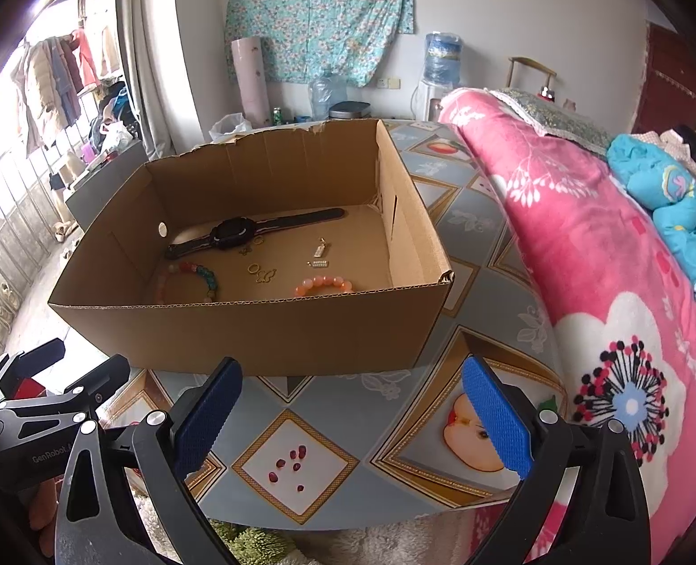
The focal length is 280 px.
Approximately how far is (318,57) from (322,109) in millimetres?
429

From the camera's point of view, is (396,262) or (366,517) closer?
(366,517)

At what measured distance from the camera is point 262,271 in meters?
0.274

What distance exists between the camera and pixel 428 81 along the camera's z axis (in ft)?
4.623

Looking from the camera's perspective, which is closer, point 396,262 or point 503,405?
point 503,405

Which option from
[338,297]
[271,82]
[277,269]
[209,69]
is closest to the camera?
[338,297]

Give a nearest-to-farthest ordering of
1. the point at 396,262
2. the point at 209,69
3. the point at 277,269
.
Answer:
the point at 396,262, the point at 277,269, the point at 209,69

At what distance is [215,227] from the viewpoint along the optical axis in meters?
0.326

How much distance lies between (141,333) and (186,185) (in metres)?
0.220

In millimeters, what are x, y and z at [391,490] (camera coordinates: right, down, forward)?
(29, 141, 146)

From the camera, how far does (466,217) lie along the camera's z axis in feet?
1.003

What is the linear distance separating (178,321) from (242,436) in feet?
0.346

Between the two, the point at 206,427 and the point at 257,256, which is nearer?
the point at 206,427

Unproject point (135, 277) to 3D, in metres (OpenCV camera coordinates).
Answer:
(-0.247, -0.006, 0.249)

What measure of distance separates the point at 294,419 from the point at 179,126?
1962 millimetres

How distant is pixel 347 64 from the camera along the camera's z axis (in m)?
1.486

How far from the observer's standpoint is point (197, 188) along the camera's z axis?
0.964 feet

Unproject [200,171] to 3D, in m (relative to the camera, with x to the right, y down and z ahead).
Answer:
(-0.177, -0.133, 0.277)

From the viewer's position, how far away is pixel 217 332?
0.462 feet

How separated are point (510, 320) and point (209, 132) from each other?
187.7 cm

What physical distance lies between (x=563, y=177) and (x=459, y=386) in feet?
1.316

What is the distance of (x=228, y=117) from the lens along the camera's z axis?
148.9 centimetres

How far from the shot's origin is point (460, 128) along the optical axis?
57.3 centimetres
